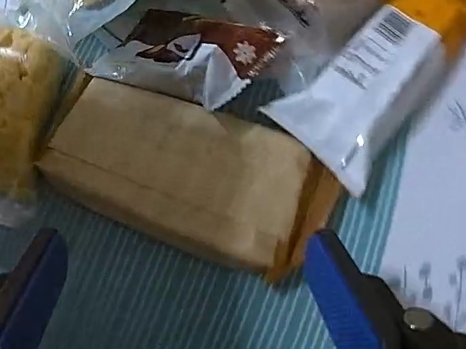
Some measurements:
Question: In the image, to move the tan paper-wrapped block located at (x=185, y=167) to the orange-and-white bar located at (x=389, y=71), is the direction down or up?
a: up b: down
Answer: a: up

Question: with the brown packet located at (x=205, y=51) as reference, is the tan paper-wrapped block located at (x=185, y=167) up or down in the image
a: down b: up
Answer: a: down

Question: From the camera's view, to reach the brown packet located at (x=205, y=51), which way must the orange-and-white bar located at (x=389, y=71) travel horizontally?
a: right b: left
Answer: b: left

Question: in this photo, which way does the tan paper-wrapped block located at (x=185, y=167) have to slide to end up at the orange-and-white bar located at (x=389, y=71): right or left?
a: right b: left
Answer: a: right

